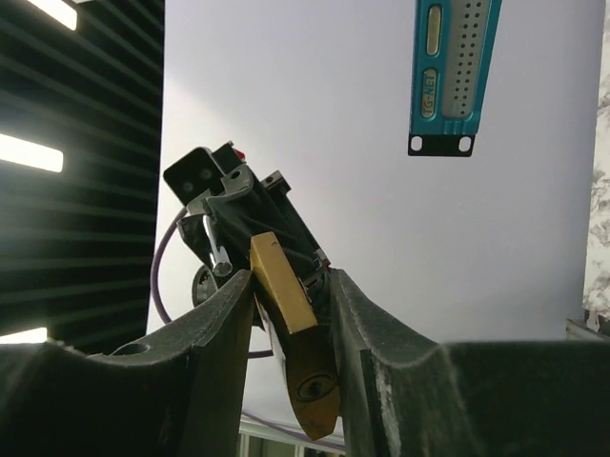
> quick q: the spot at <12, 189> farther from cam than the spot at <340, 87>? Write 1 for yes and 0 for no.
1
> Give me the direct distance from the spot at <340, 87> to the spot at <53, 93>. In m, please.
It comes to 1.95m.
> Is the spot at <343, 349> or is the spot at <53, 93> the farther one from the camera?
The spot at <53, 93> is further away.
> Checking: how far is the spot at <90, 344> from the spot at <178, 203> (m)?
1.99m
